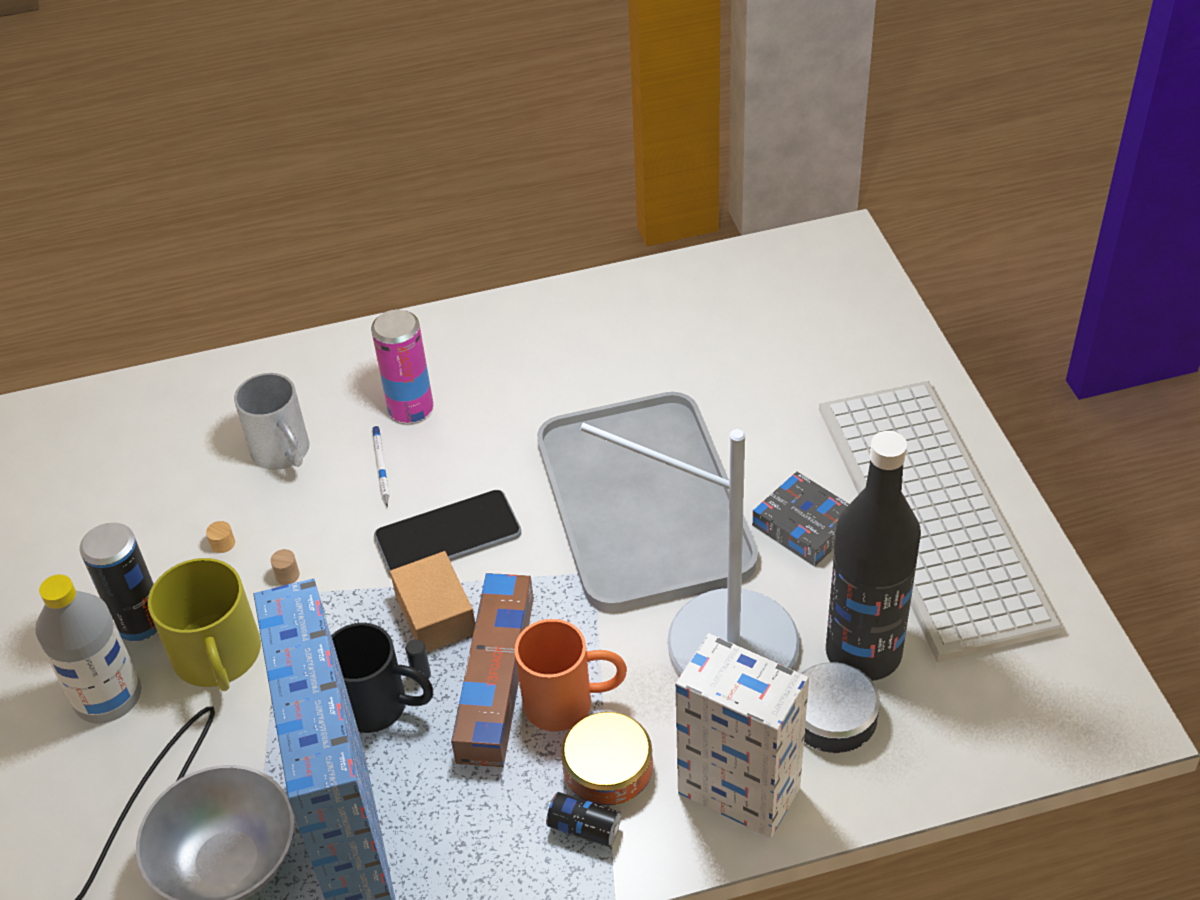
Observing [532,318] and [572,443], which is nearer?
[572,443]

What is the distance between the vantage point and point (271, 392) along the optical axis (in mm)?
1820

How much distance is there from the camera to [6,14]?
3.675 metres

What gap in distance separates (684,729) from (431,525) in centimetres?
43.5

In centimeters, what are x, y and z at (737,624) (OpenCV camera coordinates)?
(13.4, 17.0, 159.1)

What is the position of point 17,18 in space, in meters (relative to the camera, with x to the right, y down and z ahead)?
(-1.312, -0.972, 3.672)

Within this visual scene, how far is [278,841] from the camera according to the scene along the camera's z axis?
1.484m

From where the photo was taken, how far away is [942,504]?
1.717 m

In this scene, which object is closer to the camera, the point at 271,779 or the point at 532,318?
the point at 271,779

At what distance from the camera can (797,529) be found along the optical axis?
1690 millimetres

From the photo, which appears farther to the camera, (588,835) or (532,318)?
(532,318)

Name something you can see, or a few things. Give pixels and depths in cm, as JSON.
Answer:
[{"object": "mug", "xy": [272, 421], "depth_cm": 176.4}]

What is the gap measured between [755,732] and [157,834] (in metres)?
0.555

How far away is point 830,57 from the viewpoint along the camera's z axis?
2.794 metres

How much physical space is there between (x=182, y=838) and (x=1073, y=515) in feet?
5.130

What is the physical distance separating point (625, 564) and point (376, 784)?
34.7 cm

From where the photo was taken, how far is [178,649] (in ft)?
5.193

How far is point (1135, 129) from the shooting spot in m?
2.333
